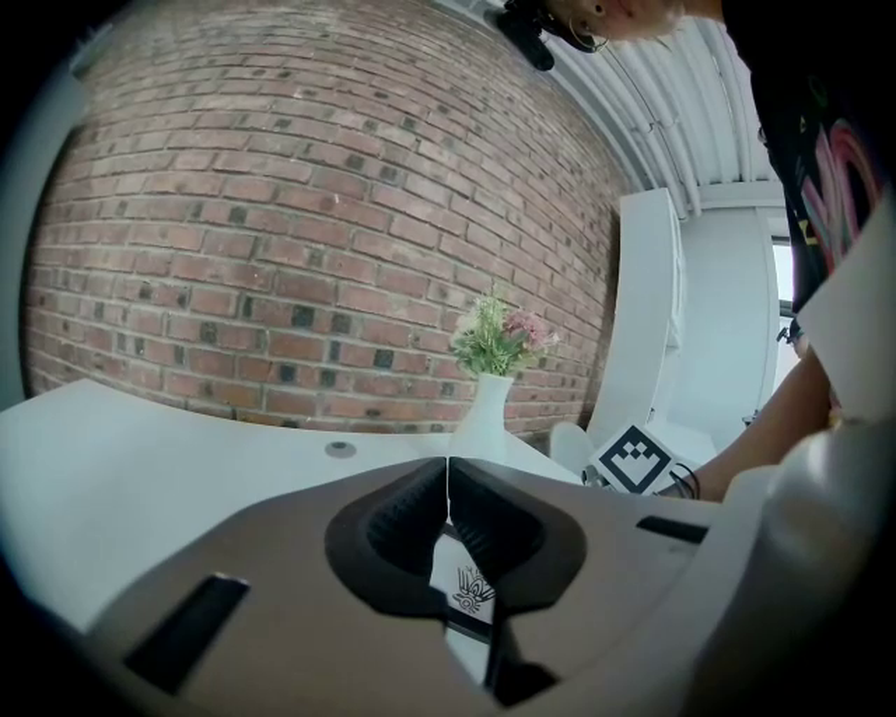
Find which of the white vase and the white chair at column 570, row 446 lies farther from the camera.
the white chair
